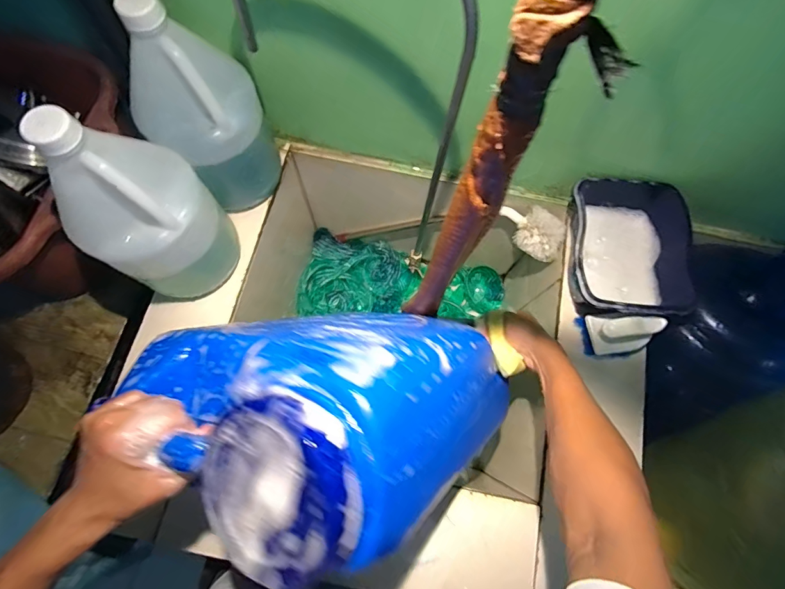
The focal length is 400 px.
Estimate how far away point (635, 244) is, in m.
0.556
